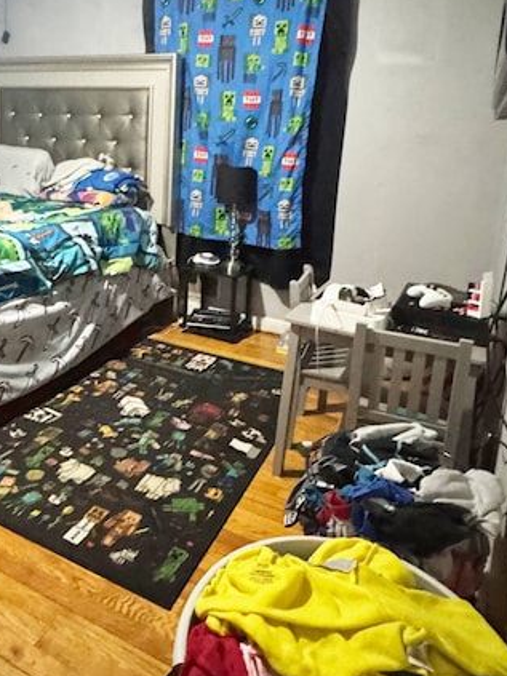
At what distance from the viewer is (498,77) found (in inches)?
54.5

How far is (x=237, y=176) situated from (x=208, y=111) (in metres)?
0.48

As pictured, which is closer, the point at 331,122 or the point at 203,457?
the point at 203,457

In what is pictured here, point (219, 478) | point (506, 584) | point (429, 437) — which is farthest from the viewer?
point (219, 478)

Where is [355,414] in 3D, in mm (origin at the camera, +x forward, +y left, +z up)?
(1859, -309, -213)

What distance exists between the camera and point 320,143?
2.94m

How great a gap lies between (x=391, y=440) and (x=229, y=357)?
1509 millimetres

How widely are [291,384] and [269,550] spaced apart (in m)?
1.04

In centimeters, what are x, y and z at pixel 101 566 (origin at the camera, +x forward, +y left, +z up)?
(163, 44, -61)

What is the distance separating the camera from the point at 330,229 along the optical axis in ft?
10.2

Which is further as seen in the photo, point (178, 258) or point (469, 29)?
point (178, 258)

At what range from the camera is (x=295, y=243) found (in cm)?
311

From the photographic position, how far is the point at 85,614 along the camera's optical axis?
4.92ft

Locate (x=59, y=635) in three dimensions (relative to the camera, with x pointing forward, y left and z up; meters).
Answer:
(1.44, 0.48, -0.70)

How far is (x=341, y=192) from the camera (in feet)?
9.96

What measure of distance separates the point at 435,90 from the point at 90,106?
6.78 ft

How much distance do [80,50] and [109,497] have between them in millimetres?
2894

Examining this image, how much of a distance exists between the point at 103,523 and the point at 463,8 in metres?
2.74

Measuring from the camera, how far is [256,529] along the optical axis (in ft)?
6.08

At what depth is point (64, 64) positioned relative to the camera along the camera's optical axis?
123 inches

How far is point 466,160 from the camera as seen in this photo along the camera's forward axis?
8.98 ft

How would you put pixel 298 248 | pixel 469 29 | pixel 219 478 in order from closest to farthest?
pixel 219 478 → pixel 469 29 → pixel 298 248

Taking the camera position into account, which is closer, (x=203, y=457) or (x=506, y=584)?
(x=506, y=584)
